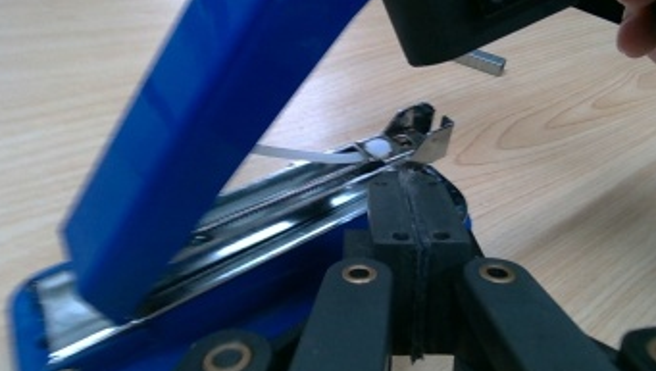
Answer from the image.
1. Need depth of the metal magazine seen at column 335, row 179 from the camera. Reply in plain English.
Relative to the camera, the metal magazine seen at column 335, row 179 sits at a depth of 10.1 cm.
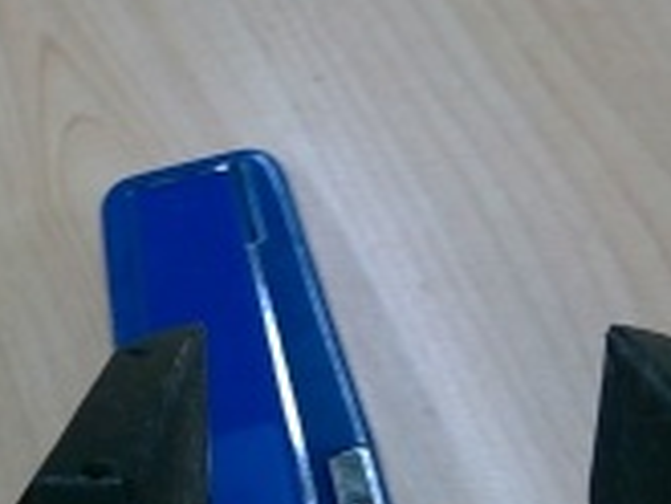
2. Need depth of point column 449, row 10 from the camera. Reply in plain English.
Relative to the camera, point column 449, row 10 sits at a depth of 26.1 cm.
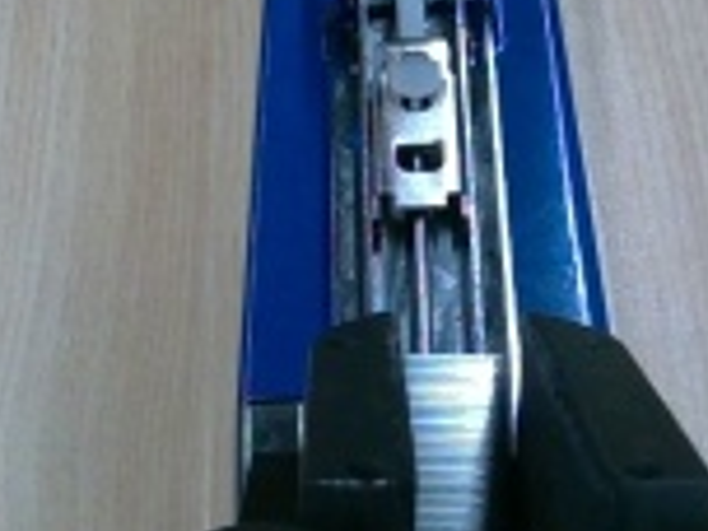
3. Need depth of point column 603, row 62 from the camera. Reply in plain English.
Relative to the camera, point column 603, row 62 sits at a depth of 17.6 cm.
